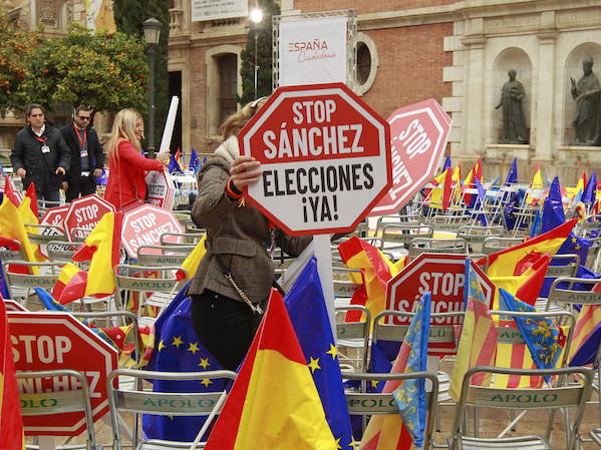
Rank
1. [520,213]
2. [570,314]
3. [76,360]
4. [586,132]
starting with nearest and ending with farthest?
1. [76,360]
2. [570,314]
3. [520,213]
4. [586,132]

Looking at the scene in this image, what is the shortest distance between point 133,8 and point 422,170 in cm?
2154

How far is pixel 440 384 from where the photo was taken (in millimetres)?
4399

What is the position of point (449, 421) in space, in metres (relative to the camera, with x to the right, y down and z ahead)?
(0.89, 1.17, 5.04)

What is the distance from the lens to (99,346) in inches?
119

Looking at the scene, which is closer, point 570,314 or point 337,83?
point 337,83

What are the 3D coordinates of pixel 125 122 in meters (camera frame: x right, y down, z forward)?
(-1.40, -0.82, 6.82)

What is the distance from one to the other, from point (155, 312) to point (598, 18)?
14.3 metres

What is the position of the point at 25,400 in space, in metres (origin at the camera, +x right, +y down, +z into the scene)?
(-0.94, 0.60, 2.91)

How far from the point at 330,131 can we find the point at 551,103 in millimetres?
16417

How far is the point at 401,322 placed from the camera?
3.90m

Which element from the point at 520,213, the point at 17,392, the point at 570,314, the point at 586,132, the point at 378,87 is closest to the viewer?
the point at 17,392

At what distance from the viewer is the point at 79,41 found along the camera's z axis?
2371 centimetres

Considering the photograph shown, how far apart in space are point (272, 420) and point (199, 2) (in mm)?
25542

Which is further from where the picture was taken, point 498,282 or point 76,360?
point 498,282

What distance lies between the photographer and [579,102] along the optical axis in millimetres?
17743

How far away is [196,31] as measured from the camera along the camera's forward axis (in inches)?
1079

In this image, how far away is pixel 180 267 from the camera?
201 inches

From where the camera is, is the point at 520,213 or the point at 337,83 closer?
the point at 337,83

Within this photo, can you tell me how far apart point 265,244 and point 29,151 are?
7.00 m

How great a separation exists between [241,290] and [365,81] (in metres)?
19.6

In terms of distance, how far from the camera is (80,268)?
5.73 metres

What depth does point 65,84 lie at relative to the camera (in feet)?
75.1
